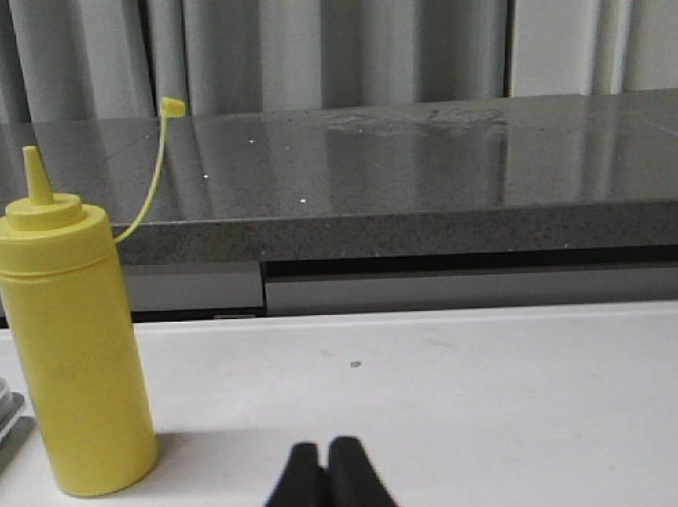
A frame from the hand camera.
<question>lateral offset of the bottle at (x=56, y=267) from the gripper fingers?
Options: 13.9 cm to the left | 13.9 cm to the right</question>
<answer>13.9 cm to the left</answer>
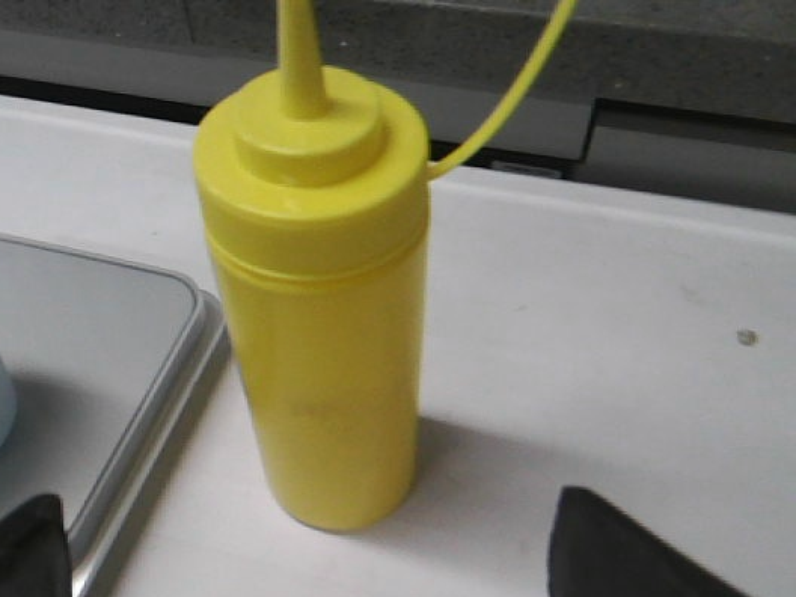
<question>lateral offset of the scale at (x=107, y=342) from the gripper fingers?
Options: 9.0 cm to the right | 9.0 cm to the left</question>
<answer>9.0 cm to the left</answer>
